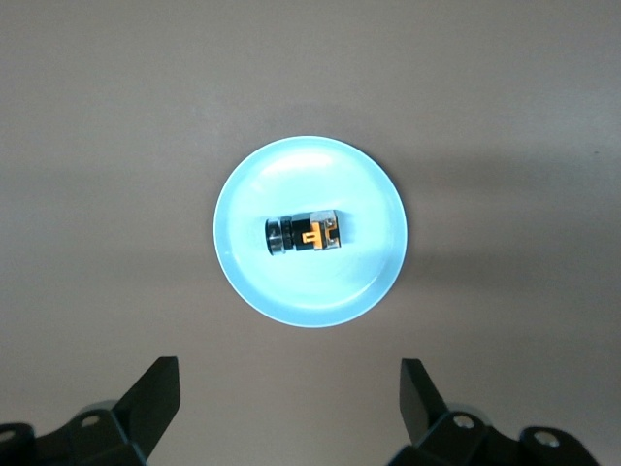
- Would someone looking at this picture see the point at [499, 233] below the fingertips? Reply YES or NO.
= NO
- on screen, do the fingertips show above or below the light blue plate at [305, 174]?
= below
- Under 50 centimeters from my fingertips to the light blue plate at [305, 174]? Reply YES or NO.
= YES
